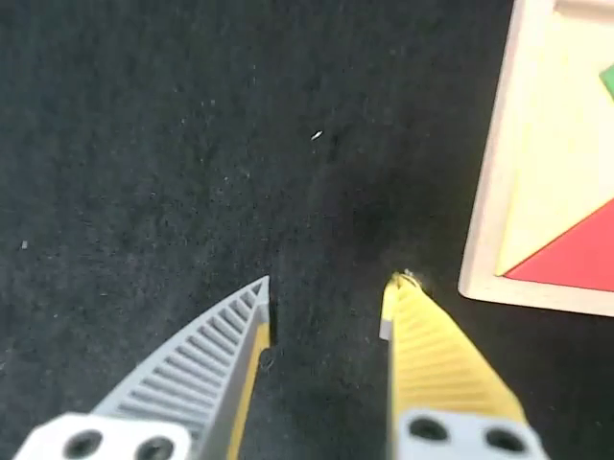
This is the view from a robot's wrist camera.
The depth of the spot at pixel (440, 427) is 0.074 meters.
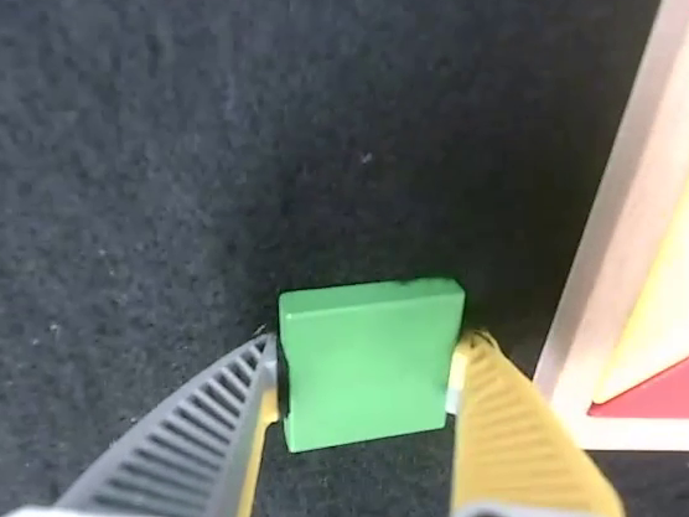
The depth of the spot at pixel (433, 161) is 0.097 meters.
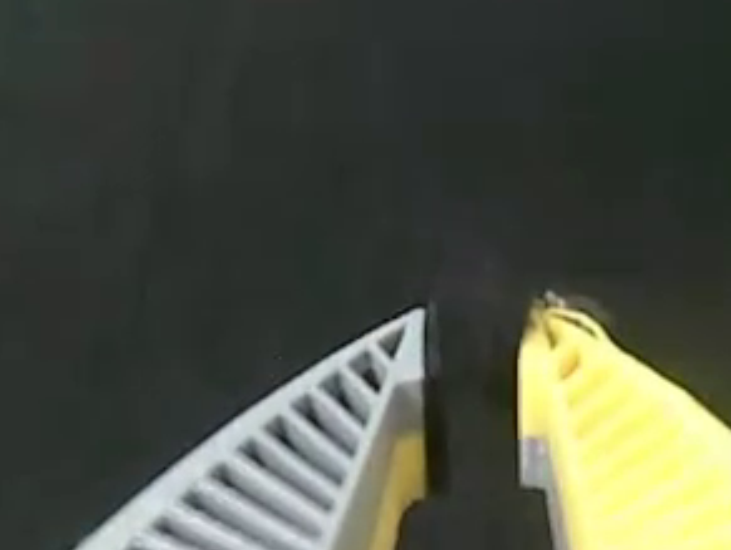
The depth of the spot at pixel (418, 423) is 0.118 meters.
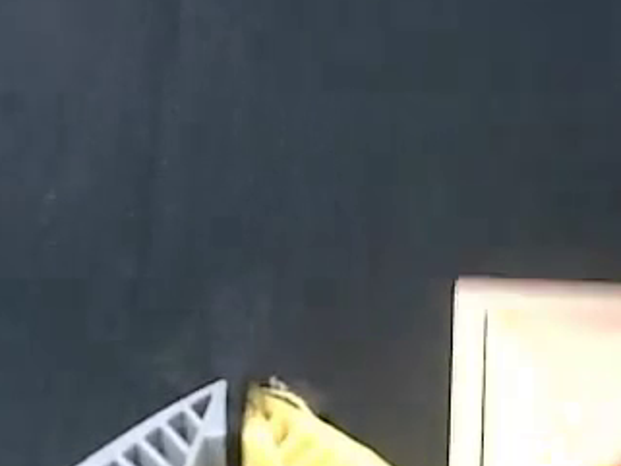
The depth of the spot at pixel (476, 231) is 0.331 meters.
